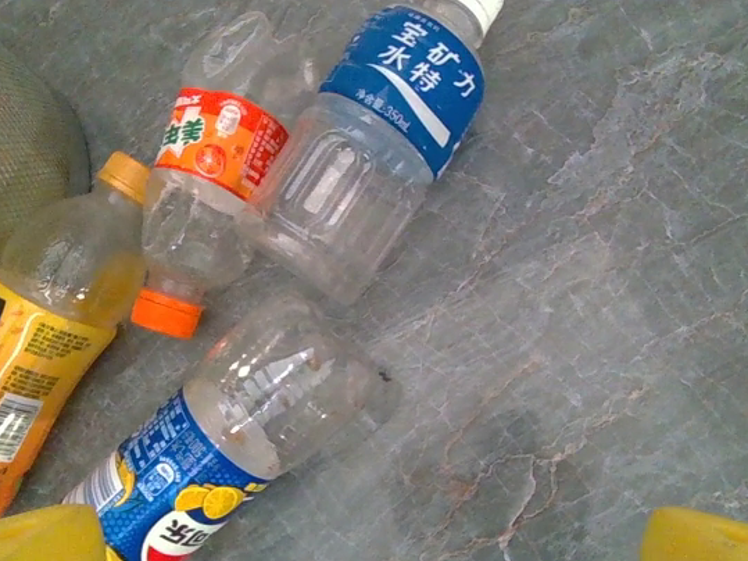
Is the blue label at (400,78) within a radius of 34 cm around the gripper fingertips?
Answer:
yes
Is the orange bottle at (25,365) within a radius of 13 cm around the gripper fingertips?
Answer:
no
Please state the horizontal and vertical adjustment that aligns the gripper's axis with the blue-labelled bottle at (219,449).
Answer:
left by 5.9 cm / down by 6.2 cm
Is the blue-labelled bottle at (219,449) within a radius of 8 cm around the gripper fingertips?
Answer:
no
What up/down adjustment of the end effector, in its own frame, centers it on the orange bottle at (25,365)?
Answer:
down by 5.2 cm
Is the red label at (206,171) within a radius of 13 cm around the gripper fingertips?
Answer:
no
